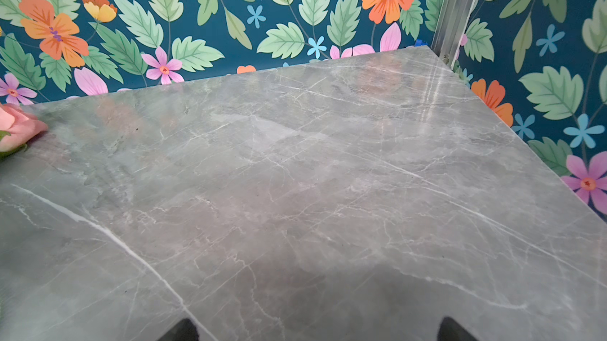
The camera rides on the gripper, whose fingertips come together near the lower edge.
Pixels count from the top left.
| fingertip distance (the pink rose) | 16.3 in |
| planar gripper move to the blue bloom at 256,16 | 3.2 in left, 5.7 in up |
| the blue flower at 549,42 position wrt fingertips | 10.7 in right, 4.3 in up, 10.2 in forward |
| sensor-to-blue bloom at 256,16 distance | 13.8 in |
